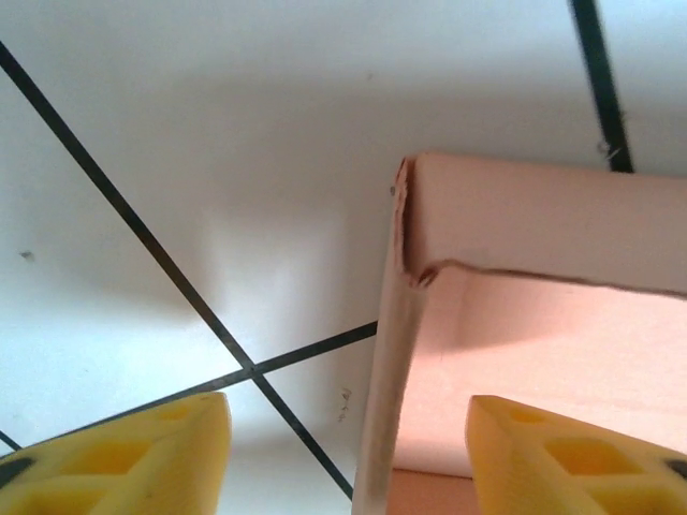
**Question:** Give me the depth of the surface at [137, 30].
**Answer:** 7.9 cm

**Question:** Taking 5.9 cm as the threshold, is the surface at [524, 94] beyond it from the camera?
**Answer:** yep

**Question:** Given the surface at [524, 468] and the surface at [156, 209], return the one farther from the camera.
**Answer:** the surface at [156, 209]

